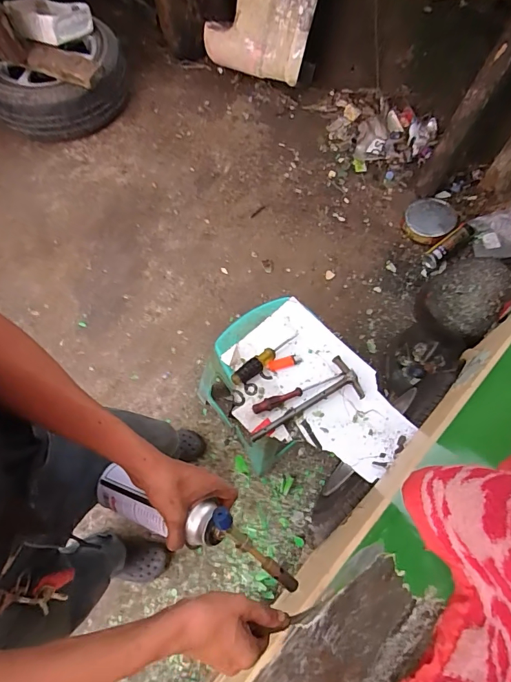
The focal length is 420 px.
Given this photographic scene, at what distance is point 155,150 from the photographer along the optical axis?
174.9cm

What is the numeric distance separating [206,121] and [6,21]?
0.724 m

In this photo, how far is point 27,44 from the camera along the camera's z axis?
5.163 feet

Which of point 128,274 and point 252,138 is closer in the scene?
point 128,274

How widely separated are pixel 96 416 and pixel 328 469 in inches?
37.69

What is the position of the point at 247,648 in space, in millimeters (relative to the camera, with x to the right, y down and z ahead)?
(-8, 307, 406)

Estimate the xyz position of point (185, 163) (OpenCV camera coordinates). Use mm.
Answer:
(-276, -702, 1706)

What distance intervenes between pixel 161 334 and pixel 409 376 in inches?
32.70

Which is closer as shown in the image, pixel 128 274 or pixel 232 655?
pixel 232 655

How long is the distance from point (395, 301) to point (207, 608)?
1261 millimetres

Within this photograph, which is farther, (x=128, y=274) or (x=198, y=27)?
(x=198, y=27)

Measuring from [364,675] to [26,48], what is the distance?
202.1 cm

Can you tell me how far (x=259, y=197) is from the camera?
167.0 centimetres

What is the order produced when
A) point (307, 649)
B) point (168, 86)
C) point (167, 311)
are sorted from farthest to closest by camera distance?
point (168, 86)
point (167, 311)
point (307, 649)

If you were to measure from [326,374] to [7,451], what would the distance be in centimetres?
63.2

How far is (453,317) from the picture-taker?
1.323m

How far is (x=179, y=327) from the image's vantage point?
57.08 inches

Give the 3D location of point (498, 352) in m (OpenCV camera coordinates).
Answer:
(0.425, 0.021, 0.722)

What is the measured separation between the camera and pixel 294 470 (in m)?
1.259

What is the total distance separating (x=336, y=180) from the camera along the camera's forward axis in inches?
66.67

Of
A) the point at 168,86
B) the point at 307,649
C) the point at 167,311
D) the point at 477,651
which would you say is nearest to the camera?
the point at 477,651

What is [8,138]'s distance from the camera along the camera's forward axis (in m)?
1.753

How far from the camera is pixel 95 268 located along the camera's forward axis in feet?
5.015
